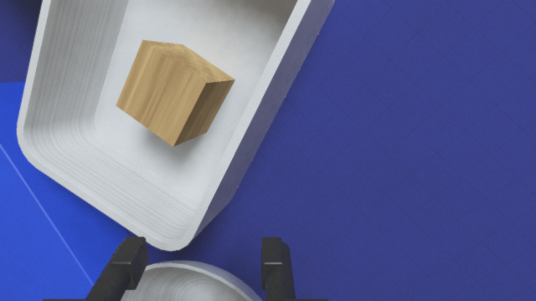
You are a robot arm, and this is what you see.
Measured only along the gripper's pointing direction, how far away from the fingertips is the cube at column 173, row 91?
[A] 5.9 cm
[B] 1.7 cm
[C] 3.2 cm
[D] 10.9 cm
A
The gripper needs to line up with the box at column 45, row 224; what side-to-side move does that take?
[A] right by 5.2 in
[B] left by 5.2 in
B
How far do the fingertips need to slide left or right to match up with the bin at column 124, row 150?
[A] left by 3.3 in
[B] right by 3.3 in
A
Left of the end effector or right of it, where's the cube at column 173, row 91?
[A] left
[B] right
A
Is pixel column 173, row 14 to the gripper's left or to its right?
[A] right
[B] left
B
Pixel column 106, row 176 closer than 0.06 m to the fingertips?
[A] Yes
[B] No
B
